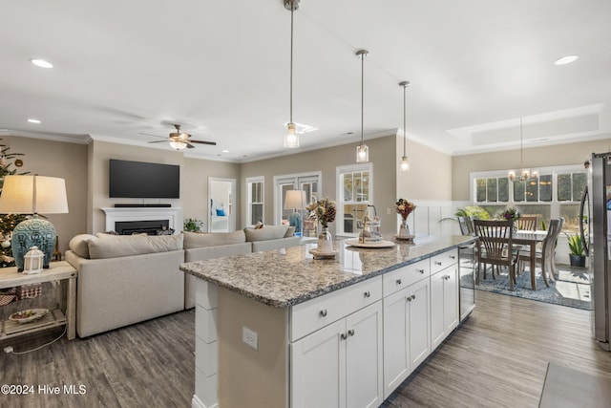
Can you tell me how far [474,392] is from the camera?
2023mm

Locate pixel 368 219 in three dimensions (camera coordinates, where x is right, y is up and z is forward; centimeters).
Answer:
(58, -14, 261)

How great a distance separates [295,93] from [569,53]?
2.80 meters

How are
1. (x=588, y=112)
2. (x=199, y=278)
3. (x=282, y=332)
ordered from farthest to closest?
(x=588, y=112) > (x=199, y=278) > (x=282, y=332)

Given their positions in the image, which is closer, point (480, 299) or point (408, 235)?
point (408, 235)

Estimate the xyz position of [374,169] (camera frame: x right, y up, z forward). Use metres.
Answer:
(1.37, 0.68, 5.63)

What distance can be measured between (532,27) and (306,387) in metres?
3.07

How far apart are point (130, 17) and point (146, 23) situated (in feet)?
0.37

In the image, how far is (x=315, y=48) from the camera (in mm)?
2635

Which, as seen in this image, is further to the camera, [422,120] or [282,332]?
[422,120]

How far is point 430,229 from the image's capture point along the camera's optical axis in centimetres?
639

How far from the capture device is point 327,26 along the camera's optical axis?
232cm

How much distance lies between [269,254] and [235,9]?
1872mm

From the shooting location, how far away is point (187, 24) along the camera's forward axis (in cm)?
230

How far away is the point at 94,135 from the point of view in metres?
5.79

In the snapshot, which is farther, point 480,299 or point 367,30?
point 480,299

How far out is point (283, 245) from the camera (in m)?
4.55

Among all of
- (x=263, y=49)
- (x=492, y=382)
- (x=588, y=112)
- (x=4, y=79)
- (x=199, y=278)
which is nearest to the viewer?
(x=199, y=278)

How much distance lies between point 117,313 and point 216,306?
1.94 metres

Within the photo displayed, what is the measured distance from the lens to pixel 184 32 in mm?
2404

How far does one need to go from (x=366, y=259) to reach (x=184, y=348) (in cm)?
187

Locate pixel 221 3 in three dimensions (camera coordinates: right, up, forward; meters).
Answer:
(-0.61, 1.44, 2.06)

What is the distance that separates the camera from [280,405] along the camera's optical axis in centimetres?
131
